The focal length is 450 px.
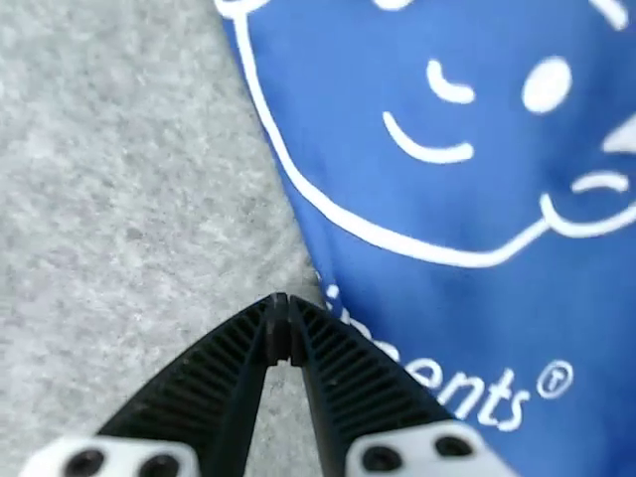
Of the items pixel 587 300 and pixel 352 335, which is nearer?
pixel 352 335

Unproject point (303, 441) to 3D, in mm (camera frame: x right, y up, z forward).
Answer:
(-1, -68, 148)

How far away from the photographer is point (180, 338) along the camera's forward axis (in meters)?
0.138

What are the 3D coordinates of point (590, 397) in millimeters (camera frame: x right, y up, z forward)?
(87, -50, 137)

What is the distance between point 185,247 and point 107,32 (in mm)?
58

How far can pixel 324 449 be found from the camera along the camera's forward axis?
0.081 metres

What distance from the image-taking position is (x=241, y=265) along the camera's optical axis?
0.130 m

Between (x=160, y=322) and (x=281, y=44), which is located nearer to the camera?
(x=281, y=44)

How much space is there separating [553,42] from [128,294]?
132mm

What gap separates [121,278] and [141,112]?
48 millimetres

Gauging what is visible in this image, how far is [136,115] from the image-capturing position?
0.385 ft

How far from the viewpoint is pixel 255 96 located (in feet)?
0.380

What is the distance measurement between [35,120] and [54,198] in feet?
0.068

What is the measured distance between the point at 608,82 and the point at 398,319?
0.082 metres

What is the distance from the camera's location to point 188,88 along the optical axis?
11.5 cm

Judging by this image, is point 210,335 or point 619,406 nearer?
point 210,335

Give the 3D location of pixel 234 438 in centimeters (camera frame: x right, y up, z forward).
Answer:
(-1.4, -4.0, 8.7)

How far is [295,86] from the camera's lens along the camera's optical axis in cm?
11.5

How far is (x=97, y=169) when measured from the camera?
4.80 inches

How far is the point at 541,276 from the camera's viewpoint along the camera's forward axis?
0.127 metres

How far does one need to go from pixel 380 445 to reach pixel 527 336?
0.078 m
